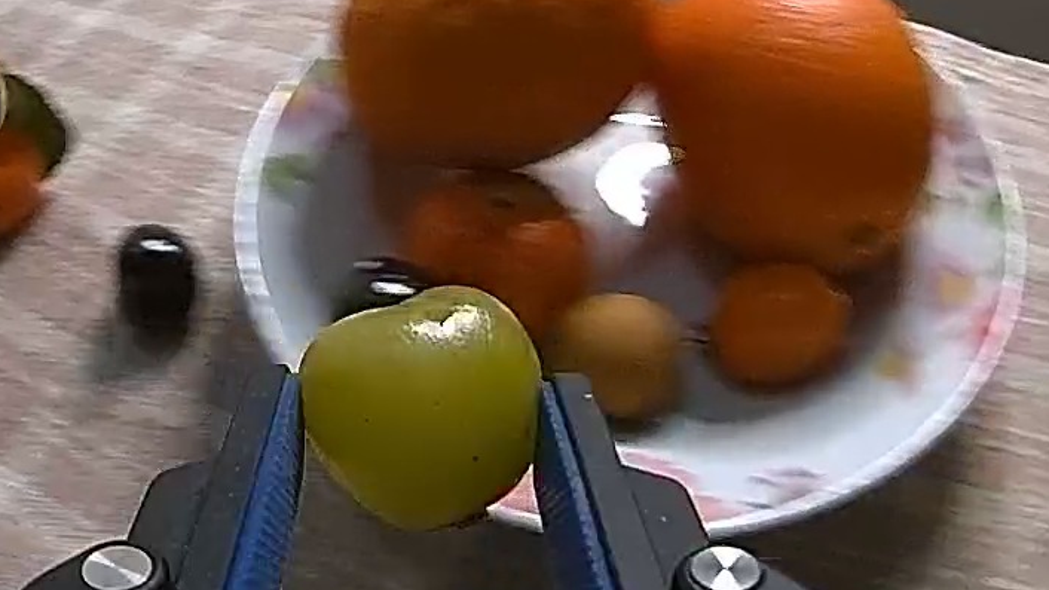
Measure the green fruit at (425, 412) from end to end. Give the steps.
True size ≈ 3.1 cm
Opposite edges: (316, 449), (540, 375)
Size in the image = √((540 - 316)² + (449 - 375)²) = 236 px
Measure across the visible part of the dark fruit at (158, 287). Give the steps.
True size ≈ 2.6 cm
Opposite edges: (158, 226), (158, 335)
Size in the image = 335 - 226 = 109 px
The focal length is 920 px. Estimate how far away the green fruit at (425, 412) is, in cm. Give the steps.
Distance from the camera = focal length × true size / size in the image = 920 × 3.1 / 236 = 12.1 cm
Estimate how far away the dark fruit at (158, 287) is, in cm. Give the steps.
Distance from the camera = focal length × true size / size in the image = 920 × 2.6 / 109 = 21.9 cm
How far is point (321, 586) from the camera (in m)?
0.169
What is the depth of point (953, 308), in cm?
16.5
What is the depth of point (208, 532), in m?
0.083
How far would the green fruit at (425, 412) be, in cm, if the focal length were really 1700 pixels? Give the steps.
Distance from the camera = focal length × true size / size in the image = 1700 × 3.1 / 236 = 22.3 cm
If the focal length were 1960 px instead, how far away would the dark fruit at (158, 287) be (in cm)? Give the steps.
Distance from the camera = focal length × true size / size in the image = 1960 × 2.6 / 109 = 46.8 cm
